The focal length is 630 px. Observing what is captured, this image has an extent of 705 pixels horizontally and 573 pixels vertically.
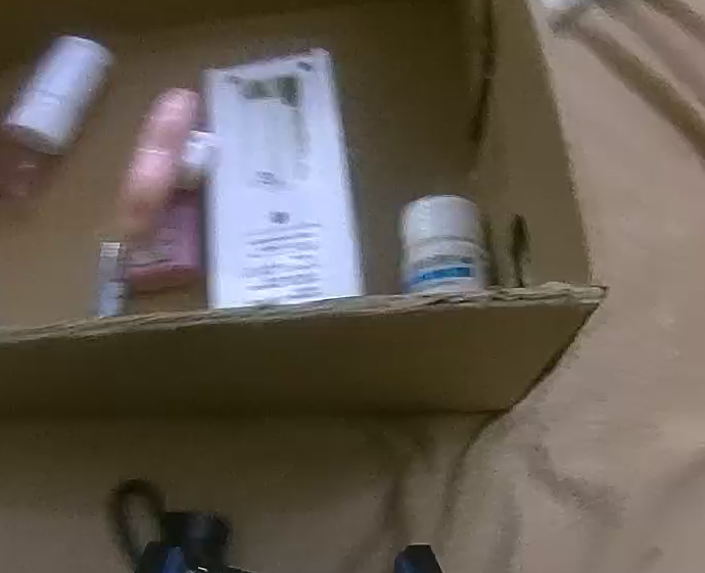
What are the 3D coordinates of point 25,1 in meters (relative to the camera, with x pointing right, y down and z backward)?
(-0.146, -0.141, -0.246)

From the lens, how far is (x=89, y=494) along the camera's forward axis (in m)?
0.186

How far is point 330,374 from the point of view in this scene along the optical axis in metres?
0.154

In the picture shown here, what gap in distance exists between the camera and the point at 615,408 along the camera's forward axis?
0.178 metres

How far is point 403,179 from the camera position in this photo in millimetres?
221

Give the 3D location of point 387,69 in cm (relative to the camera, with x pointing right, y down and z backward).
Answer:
(1.5, -8.8, -24.4)

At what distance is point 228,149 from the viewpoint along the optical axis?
0.717 feet

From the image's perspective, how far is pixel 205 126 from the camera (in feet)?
0.778

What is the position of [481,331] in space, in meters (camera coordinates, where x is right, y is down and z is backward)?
(0.026, 0.009, -0.127)

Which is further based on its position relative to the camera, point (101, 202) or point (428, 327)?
point (101, 202)

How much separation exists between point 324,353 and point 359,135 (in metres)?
0.116

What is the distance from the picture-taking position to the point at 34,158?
251 mm

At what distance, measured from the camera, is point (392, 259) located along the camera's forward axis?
20.9 centimetres

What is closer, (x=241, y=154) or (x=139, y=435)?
(x=139, y=435)

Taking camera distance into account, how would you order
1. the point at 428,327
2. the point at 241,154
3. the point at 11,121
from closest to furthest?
the point at 428,327
the point at 241,154
the point at 11,121

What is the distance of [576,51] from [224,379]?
19.6 cm

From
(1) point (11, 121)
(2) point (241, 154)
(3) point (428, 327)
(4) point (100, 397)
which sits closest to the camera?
(3) point (428, 327)

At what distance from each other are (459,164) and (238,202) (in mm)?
79

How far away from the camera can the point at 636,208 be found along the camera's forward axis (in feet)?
0.683

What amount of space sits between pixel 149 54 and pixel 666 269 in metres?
0.230

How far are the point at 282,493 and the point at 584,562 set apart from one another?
9.2 cm

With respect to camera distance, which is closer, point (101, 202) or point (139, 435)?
point (139, 435)

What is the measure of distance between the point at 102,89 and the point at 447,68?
5.88 inches
